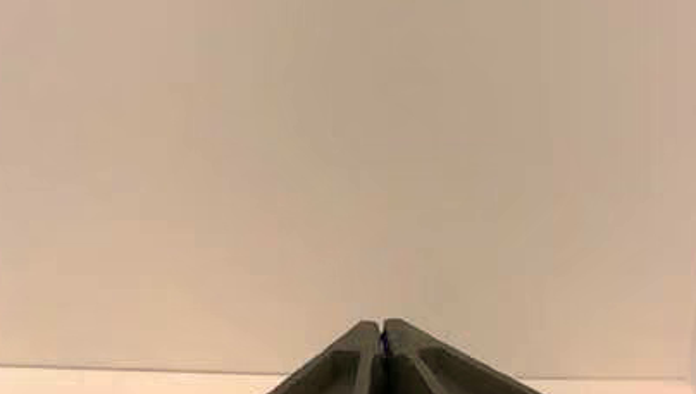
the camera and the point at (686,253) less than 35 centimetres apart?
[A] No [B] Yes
[A]
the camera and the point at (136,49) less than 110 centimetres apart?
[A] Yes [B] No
[A]
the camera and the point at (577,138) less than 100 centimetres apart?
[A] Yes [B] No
[A]
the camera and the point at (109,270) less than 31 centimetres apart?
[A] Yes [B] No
[B]
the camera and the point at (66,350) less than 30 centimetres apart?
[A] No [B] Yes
[A]
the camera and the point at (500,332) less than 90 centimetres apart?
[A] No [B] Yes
[B]
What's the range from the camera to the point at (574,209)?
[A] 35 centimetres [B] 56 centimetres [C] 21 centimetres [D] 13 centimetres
[B]
